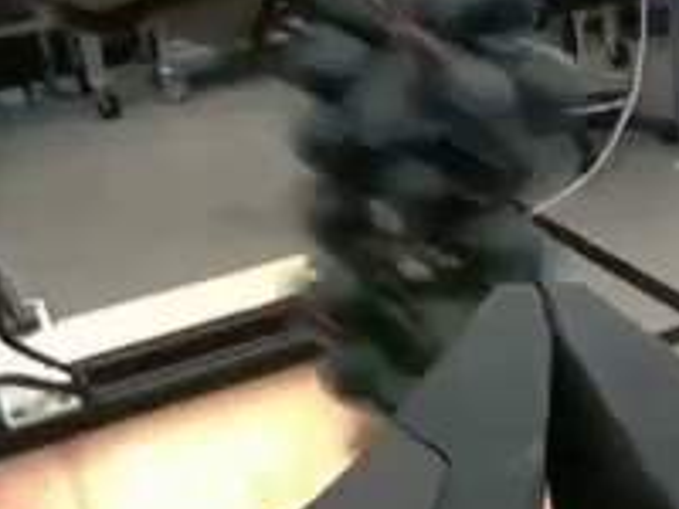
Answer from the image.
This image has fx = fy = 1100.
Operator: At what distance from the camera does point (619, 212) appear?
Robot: ~9.9 feet.
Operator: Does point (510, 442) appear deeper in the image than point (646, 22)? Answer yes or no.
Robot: No.
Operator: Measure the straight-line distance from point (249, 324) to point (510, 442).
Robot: ~2.6 feet.
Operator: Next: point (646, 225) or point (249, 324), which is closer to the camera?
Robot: Point (249, 324).
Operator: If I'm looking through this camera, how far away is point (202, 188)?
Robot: ~11.7 feet.
